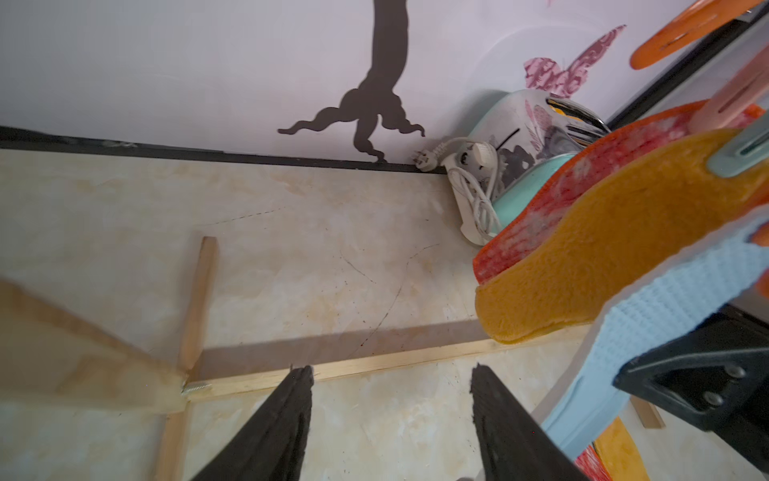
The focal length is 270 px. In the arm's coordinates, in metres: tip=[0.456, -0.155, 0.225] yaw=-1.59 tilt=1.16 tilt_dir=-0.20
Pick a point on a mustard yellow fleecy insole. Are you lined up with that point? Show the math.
Mustard yellow fleecy insole: at (661, 203)
Spot straight below the gripper: (305, 425)
Offset right in the image ≈ 0.121 m
Offset up in the image ≈ 0.070 m
Image right, in the arm's axes = (cos(yaw), sin(yaw)) = (cos(-1.59), sin(-1.59)) = (-0.019, -1.000)
Image up, in the arm's axes = (-sin(yaw), cos(yaw)) = (1.000, -0.019)
Move = offset right × image right + offset up × image up = 0.121 × (-0.019, -1.000) + 0.070 × (1.000, -0.019) = (0.068, -0.122) m
New position = tip + move = (0.456, -0.155) + (0.068, -0.122) = (0.524, -0.277) m
Length of the move = √(0.068² + (-0.122)²) = 0.140 m
Lined up (within 0.02 m)? 0.140 ≥ 0.02, so no
